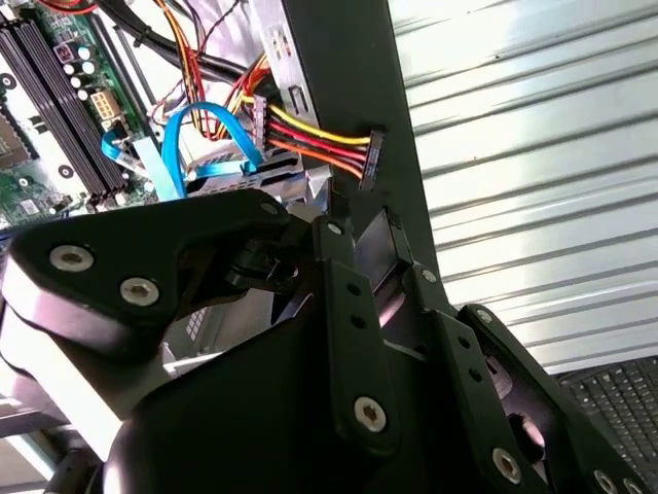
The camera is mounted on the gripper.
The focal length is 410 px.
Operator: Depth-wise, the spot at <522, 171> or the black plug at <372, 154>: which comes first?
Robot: The black plug at <372, 154>.
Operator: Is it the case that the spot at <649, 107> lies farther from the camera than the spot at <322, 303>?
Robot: Yes.
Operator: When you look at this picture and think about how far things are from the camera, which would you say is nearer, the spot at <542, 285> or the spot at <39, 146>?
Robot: The spot at <39, 146>.
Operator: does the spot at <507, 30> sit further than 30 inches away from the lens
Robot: No.
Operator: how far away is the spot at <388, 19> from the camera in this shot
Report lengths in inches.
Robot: Around 5.8 inches.
